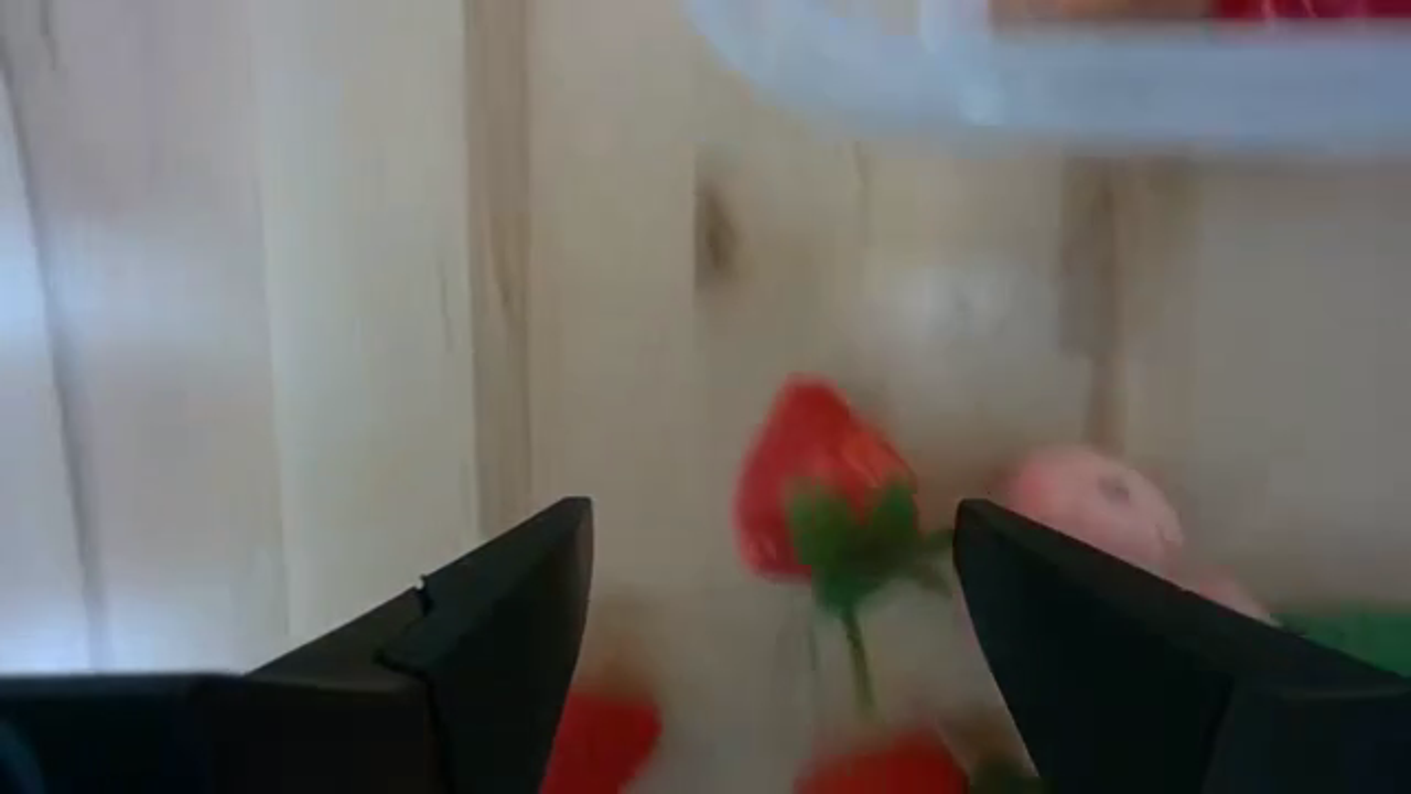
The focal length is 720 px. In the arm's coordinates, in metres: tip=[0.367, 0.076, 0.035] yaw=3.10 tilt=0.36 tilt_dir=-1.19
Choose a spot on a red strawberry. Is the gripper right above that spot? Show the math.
Red strawberry: at (821, 451)
Going straight down, the gripper lands at: (786, 502)
Offset right in the picture ≈ 0.007 m
Offset up in the picture ≈ 0.010 m
Picture right, in the arm's axes = (cos(yaw), sin(yaw)) = (cos(3.10), sin(3.10)) = (-0.999, 0.042)
Picture up, in the arm's axes = (-sin(yaw), cos(yaw)) = (-0.042, -0.999)
Move = offset right × picture right + offset up × picture up = 0.007 × (-0.999, 0.042) + 0.010 × (-0.042, -0.999) = (-0.007, -0.010) m
New position = tip + move = (0.367, 0.076) + (-0.007, -0.010) = (0.360, 0.066) m
Length of the move = √((-0.007)² + (-0.010)²) = 0.012 m
Lined up (within 0.02 m)? 0.012 < 0.02, so yes
